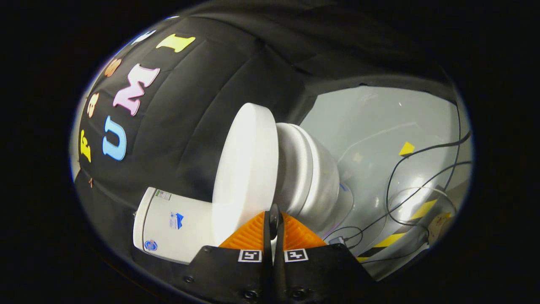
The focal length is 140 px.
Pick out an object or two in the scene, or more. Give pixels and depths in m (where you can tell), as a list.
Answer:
- pale grey floor (371, 122): 0.520 m
- white tank (176, 223): 0.346 m
- seat (297, 164)
- black cloth wall (203, 101): 0.688 m
- toilet lid (247, 168)
- white bowl (323, 181)

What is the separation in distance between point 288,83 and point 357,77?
1.763 feet

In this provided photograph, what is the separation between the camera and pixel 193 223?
1.289 feet

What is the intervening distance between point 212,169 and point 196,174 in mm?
132

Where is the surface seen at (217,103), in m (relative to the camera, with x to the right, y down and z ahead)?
(-0.355, -0.362, 0.741)

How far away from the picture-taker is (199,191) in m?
0.908

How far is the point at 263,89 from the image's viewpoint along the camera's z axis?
85.2 cm

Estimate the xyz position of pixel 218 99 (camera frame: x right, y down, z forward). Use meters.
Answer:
(-0.347, -0.389, 0.733)

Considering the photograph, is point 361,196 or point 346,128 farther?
point 346,128

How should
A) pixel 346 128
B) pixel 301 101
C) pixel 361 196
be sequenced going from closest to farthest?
pixel 361 196
pixel 346 128
pixel 301 101

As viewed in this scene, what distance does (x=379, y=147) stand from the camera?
435 millimetres

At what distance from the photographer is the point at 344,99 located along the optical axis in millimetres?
770

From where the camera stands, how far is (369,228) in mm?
300

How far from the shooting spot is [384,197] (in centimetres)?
32.1

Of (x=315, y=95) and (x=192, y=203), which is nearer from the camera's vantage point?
(x=192, y=203)

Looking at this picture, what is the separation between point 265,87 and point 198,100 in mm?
469

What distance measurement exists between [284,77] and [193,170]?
1.035 meters

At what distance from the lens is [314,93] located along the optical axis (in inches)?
41.84
